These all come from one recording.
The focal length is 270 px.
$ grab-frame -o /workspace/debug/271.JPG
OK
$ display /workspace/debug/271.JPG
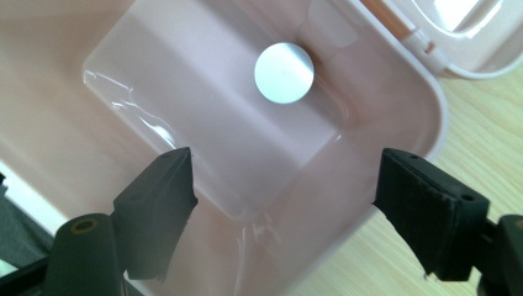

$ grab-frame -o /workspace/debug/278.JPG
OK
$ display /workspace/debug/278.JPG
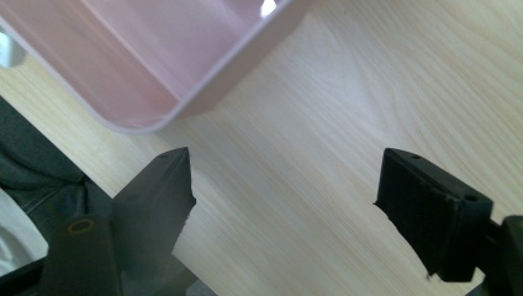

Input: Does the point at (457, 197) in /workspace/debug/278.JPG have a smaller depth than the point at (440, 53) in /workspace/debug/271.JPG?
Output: yes
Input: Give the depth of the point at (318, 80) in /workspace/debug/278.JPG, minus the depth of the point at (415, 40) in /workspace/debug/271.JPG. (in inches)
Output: 5 in
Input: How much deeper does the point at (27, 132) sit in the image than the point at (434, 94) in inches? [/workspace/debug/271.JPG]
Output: 1 in
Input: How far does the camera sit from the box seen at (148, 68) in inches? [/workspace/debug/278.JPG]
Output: 10 in
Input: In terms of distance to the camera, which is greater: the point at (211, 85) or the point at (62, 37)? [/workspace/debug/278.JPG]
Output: the point at (211, 85)
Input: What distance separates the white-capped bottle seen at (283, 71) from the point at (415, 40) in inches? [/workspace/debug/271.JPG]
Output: 3 in
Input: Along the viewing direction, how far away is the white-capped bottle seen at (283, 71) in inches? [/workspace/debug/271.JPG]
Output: 7 in
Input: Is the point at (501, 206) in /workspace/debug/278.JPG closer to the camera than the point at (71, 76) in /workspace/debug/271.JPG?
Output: no
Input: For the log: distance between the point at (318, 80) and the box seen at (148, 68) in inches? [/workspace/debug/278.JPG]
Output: 6 in
